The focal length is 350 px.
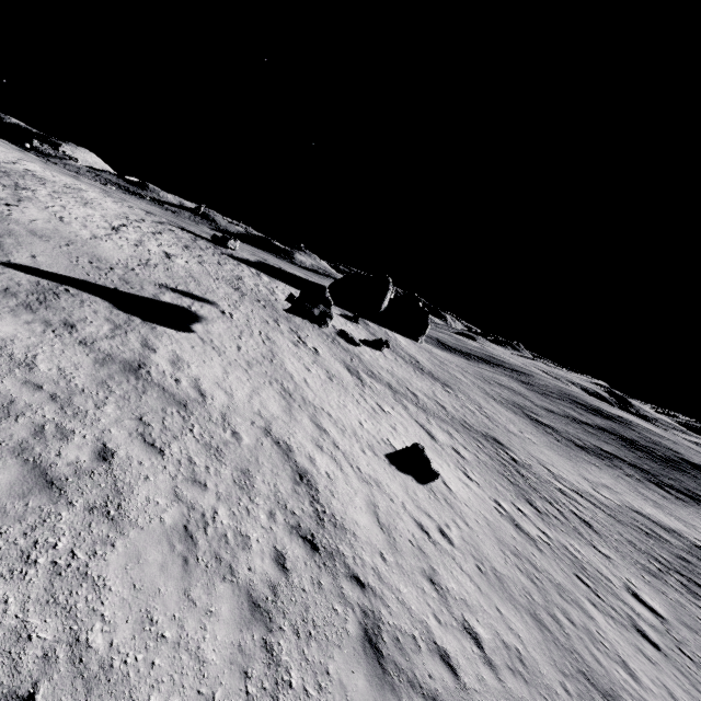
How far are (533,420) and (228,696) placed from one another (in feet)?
158

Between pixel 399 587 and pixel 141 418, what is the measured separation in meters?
7.57

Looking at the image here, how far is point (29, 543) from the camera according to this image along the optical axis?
5113 millimetres

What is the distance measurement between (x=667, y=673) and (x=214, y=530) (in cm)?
1562

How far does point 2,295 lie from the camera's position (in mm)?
9914

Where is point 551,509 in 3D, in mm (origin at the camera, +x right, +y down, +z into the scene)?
(11621, 9215, 20266)

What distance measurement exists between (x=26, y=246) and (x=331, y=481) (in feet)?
47.1

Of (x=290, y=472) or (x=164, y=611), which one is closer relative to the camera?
(x=164, y=611)

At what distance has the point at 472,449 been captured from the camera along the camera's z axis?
2320cm

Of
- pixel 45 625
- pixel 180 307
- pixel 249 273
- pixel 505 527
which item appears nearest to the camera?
pixel 45 625

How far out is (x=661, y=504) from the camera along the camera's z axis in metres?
32.9

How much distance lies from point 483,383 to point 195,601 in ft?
178

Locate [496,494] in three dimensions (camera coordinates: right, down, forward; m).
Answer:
(7.57, 7.45, 18.14)

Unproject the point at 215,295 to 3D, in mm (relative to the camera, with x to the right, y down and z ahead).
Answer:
(-8141, -3329, 21094)

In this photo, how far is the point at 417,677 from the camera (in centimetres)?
680

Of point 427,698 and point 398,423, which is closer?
point 427,698

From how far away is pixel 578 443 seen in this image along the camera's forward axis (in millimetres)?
43562

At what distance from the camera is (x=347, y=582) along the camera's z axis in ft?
25.8

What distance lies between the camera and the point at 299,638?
20.3 ft

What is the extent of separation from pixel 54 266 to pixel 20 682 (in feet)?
44.9

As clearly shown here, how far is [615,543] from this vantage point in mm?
20188

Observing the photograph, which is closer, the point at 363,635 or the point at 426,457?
the point at 363,635

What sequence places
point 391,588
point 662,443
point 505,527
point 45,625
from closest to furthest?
point 45,625
point 391,588
point 505,527
point 662,443
